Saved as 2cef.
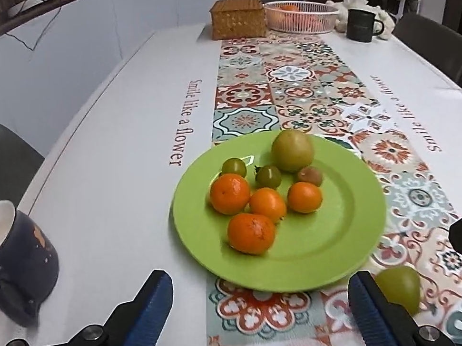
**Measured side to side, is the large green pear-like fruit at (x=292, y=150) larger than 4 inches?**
Nope.

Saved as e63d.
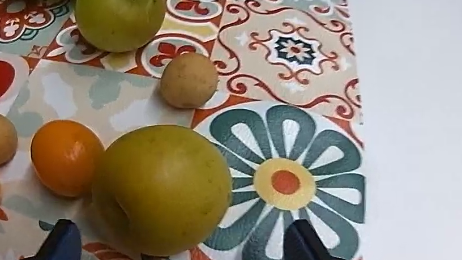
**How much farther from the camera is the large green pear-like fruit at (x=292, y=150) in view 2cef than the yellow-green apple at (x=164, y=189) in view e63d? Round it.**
8 inches.

